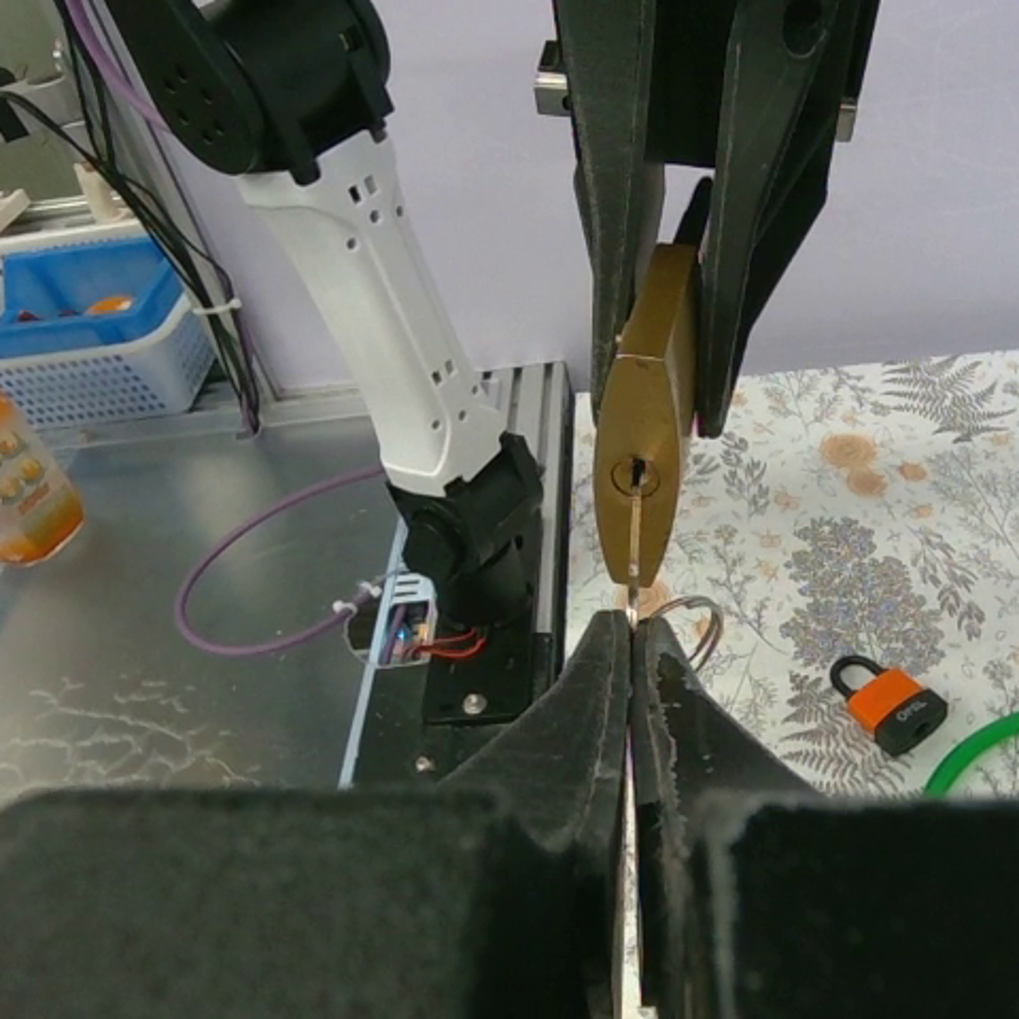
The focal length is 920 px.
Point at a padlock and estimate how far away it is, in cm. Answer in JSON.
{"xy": [896, 710], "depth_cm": 53.9}
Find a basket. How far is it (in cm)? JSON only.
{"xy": [126, 381], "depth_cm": 83.9}
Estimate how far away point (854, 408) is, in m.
0.784
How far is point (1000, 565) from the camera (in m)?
0.641
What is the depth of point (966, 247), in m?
0.814
